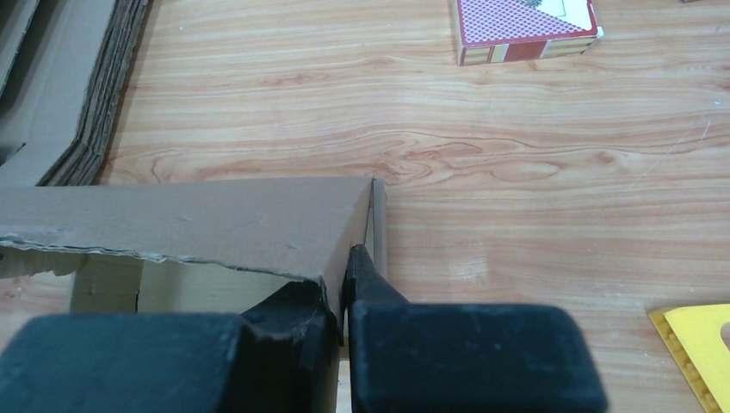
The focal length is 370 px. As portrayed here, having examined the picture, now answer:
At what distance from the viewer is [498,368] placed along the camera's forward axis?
0.099ft

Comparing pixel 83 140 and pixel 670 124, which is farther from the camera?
pixel 83 140

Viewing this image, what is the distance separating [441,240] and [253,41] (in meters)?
0.224

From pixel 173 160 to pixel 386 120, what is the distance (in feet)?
0.549

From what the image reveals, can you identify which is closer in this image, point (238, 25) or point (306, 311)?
point (306, 311)

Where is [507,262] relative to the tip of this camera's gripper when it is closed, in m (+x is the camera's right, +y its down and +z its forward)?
(0.098, 0.019, 0.084)

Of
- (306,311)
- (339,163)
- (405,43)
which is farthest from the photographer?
(405,43)

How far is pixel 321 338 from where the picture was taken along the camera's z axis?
7.4 centimetres

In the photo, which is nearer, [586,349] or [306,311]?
[586,349]

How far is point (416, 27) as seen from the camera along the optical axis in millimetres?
291

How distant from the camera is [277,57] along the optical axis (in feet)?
0.984

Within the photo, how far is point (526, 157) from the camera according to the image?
0.821 ft

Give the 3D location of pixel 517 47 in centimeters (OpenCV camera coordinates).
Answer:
(11.0, -11.0, 25.8)

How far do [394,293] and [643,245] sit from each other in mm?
213

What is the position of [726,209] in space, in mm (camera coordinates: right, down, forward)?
(225, 3, 225)

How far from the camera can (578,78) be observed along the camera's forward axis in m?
0.261

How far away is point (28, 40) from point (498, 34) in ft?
1.226

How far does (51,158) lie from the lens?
25.6cm

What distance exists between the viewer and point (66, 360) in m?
0.031

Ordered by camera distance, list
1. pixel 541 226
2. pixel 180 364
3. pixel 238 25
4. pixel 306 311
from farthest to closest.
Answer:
pixel 238 25 > pixel 541 226 > pixel 306 311 > pixel 180 364

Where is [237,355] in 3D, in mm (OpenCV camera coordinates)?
(-12, 15, 36)

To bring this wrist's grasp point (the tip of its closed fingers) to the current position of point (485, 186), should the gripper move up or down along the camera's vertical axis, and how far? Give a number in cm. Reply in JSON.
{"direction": "up", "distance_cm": 3.0}

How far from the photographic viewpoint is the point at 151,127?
29.7cm

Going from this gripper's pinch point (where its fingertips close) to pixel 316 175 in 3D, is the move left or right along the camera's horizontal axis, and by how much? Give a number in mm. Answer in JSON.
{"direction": "left", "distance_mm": 26}

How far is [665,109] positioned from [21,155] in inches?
18.06

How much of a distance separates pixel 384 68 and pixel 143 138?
200 millimetres

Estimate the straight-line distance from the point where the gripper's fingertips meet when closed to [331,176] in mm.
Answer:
106
